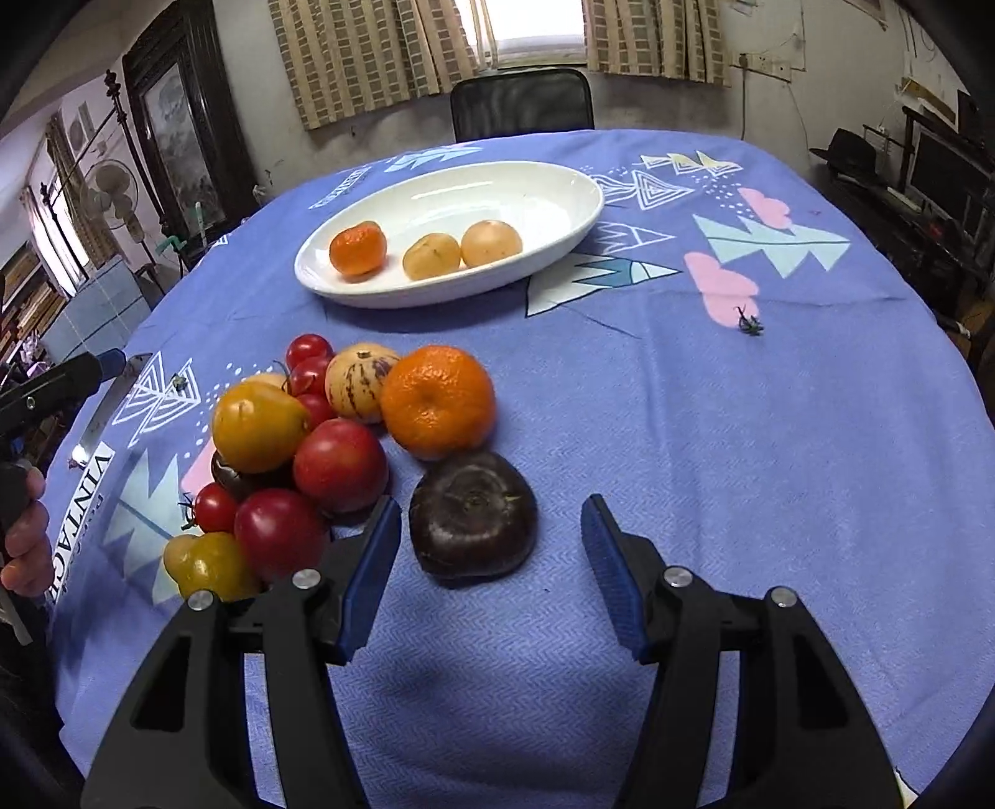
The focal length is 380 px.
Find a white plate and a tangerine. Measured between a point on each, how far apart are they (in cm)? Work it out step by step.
White plate: pixel (551, 203), depth ≈ 30.5 cm
Tangerine: pixel (436, 397), depth ≈ 13.9 cm
Difference in the image plane ≈ 19.2 cm
Depth difference = 30.5 - 13.9 = 16.6 cm
Distance = √(difference in the image plane² + depth difference²) = √(19.2² + 16.6²) = 25.4 cm
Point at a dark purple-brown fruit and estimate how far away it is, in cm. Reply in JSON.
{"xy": [471, 515], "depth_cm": 12.2}
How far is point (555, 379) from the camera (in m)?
0.18
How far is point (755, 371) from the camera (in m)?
0.16
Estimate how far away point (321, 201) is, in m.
0.49
